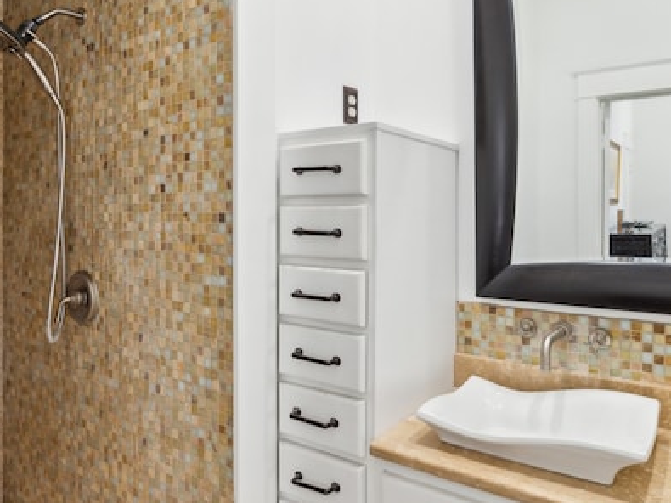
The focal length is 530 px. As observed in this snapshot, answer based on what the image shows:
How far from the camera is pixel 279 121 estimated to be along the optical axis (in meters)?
1.38

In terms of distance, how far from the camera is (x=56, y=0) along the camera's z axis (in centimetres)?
184

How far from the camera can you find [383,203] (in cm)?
127

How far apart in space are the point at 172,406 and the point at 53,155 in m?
0.97

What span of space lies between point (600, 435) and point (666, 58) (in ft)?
3.03

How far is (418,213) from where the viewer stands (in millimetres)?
1394

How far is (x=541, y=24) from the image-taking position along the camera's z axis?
1.37m

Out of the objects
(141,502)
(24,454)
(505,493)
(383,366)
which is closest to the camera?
(505,493)

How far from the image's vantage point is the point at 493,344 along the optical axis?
1.51 metres

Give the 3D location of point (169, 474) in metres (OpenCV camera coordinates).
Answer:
(-0.44, 0.60, 1.54)

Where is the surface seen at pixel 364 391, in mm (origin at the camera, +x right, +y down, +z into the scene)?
(74, 331, 1288)

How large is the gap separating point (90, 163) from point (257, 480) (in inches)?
42.1

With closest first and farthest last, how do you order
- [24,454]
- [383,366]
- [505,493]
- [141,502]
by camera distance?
[505,493] < [383,366] < [141,502] < [24,454]

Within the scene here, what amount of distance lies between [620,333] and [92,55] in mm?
1728

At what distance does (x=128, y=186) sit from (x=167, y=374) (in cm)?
55

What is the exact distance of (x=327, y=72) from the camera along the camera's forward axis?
1510 millimetres

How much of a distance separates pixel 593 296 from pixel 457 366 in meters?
0.45

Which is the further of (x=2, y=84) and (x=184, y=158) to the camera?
(x=2, y=84)

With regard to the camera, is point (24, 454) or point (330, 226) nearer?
point (330, 226)

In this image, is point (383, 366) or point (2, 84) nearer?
point (383, 366)

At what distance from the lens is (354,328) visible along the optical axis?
4.23ft

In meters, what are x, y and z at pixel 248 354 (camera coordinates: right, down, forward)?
(-0.21, 0.25, 1.36)

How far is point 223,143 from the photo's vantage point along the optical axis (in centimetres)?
133
